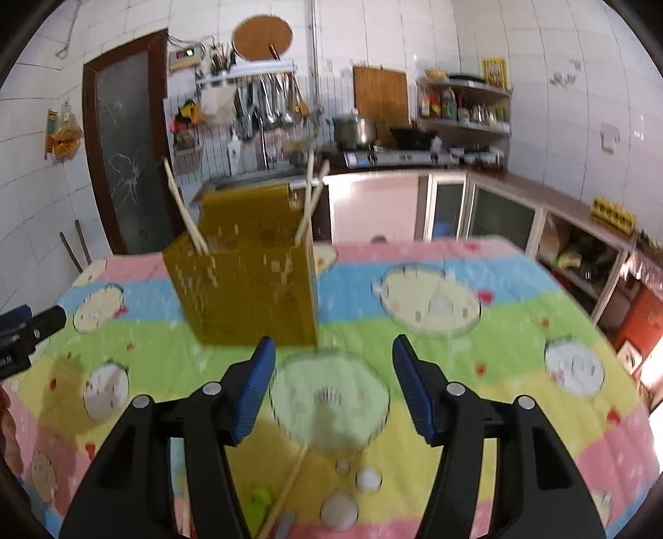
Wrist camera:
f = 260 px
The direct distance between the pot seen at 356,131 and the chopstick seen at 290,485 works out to 137.5 cm.
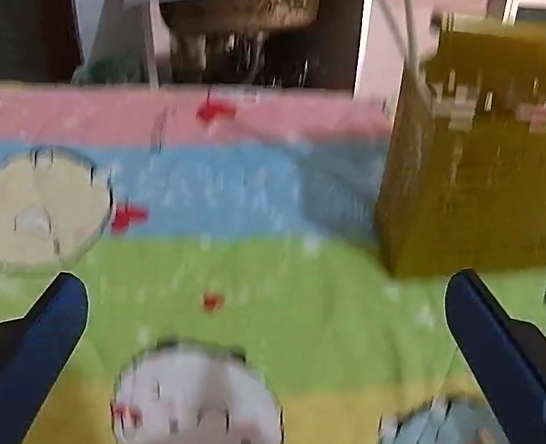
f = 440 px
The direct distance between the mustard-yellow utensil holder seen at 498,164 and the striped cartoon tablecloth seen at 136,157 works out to 29.6 cm.
